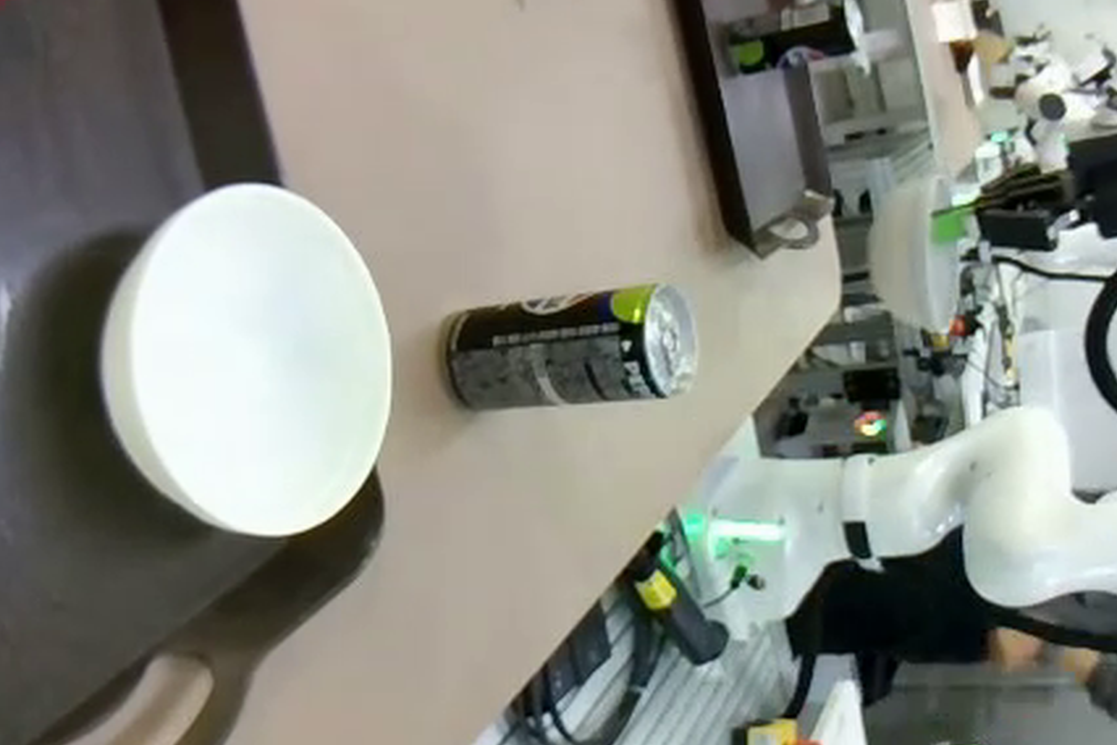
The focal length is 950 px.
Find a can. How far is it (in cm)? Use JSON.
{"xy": [572, 350], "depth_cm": 41.3}
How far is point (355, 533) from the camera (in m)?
0.39
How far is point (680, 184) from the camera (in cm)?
70.3
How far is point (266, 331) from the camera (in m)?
0.31
